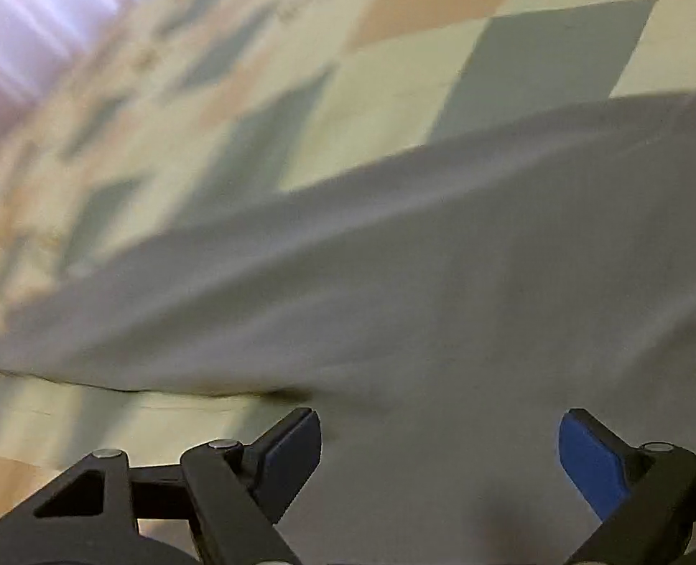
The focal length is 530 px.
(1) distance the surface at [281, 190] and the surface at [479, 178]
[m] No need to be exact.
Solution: I'd say 0.18 m.
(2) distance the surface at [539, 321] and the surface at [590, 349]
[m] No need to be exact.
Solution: I'd say 0.03 m.
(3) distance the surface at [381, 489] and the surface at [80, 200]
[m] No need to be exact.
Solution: I'd say 0.60 m.
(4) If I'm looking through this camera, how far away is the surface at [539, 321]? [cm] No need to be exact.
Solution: The surface at [539, 321] sits about 26 cm away.
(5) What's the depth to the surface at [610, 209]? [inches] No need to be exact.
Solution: Depth: 11 in.
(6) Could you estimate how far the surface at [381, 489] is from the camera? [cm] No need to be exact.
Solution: Close to 25 cm.
